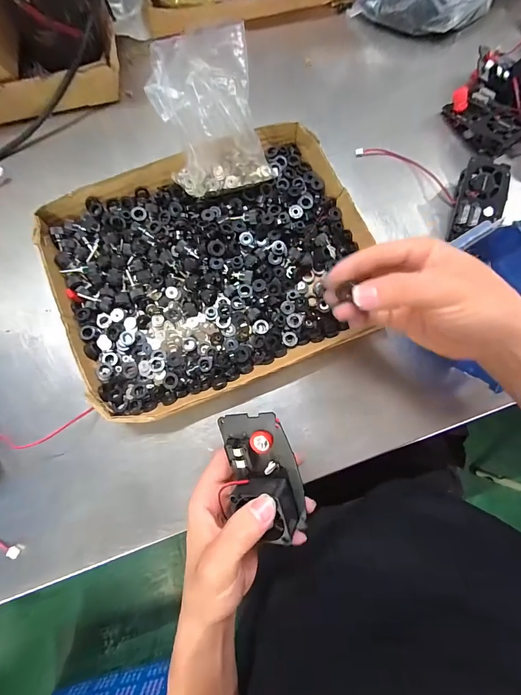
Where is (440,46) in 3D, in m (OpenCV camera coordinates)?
(0.251, -0.420, 0.449)

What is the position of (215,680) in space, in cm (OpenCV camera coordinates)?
(-3.5, 25.4, 24.5)

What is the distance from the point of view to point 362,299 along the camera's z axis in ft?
0.729

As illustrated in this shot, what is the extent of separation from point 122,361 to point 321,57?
1.687 ft

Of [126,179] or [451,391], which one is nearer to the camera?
[126,179]

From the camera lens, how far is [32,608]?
3.127 feet

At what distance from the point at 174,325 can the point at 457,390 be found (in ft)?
1.097

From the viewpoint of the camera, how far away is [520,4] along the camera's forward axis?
516 mm

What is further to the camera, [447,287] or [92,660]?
[92,660]

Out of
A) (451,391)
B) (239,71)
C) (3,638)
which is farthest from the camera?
(3,638)

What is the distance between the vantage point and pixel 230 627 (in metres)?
0.262

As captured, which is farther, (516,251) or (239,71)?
(516,251)

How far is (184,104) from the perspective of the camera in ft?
0.944

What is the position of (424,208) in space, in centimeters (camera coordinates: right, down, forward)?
(19.8, -16.8, 38.8)

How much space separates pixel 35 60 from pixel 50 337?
13.09 inches

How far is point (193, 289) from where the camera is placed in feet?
1.100

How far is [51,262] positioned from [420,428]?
433 millimetres

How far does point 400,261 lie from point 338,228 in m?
0.147

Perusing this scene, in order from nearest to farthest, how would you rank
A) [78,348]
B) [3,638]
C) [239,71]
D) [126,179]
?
[239,71] < [78,348] < [126,179] < [3,638]

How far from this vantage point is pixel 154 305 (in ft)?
1.096

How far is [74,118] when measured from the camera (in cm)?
38.2

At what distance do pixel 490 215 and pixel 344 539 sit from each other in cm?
42.9

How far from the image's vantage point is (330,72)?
0.484m
